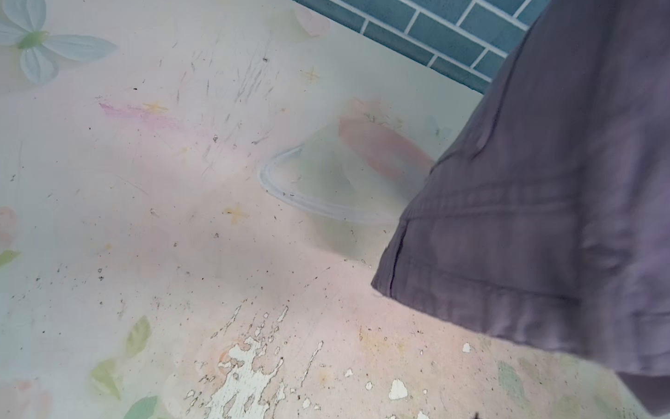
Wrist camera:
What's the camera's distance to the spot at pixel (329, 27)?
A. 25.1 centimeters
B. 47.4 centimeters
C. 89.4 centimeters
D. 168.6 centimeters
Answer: B
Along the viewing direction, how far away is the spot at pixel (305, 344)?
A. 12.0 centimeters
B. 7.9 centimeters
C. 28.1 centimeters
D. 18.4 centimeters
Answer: C
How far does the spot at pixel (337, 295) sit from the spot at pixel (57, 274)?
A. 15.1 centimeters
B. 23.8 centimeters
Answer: B
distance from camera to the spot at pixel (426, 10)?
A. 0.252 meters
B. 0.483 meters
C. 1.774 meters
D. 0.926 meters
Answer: B
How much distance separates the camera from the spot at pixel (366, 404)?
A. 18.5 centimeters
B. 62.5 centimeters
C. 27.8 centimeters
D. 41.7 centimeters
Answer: C
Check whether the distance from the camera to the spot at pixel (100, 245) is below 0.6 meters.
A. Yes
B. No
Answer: A
